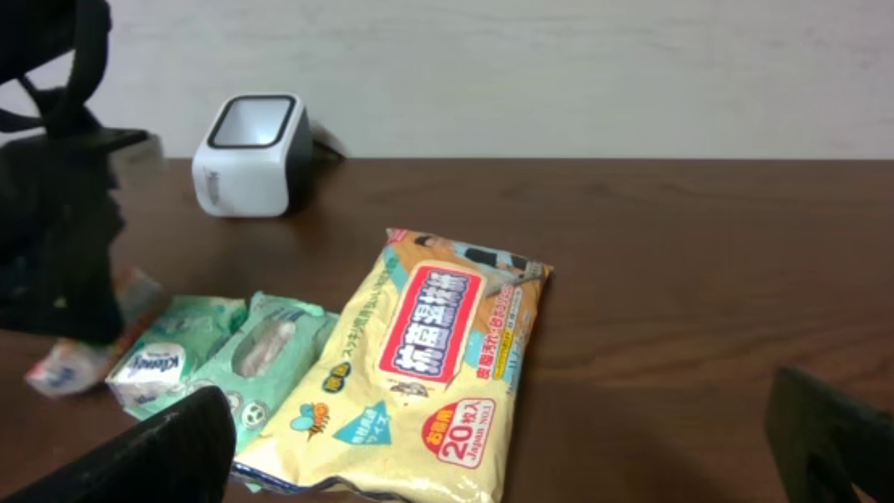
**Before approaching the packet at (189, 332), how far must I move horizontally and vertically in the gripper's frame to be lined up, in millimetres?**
179 millimetres left, then 111 millimetres down

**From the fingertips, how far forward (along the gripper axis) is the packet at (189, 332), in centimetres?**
~18.5 centimetres

